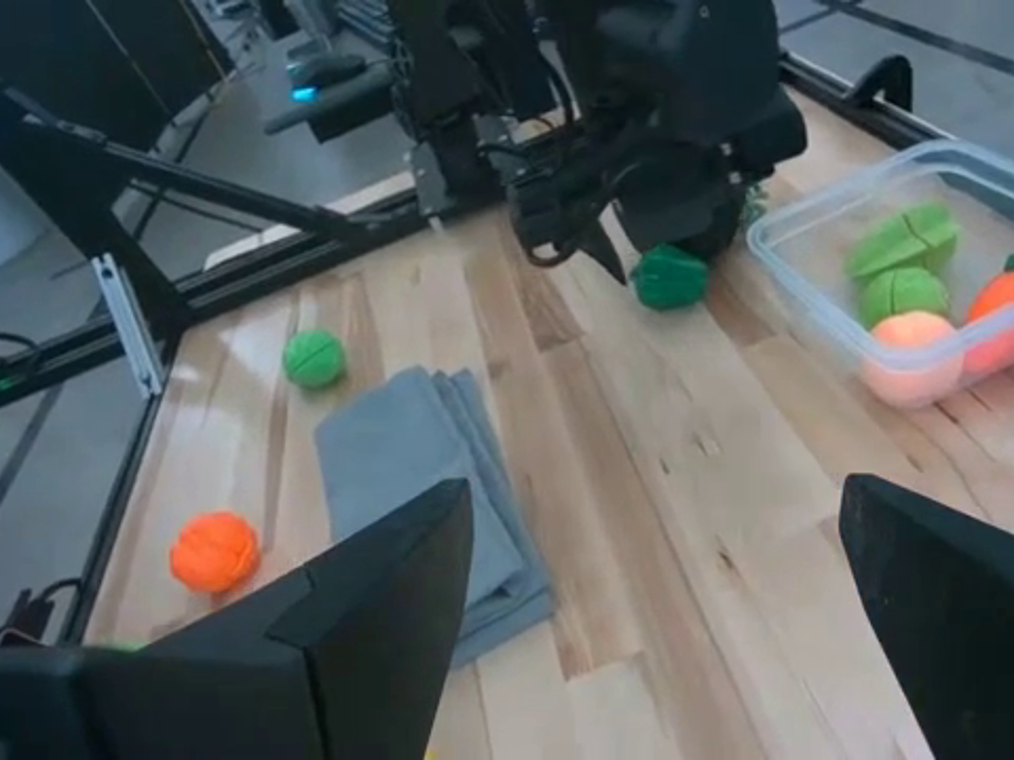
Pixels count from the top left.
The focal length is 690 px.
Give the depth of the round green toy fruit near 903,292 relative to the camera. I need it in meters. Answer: 0.422 meters
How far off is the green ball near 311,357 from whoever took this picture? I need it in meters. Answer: 0.577 meters
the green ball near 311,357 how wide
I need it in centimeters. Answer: 5.0 centimeters
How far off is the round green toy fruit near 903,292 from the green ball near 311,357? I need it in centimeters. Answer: 45.8 centimeters
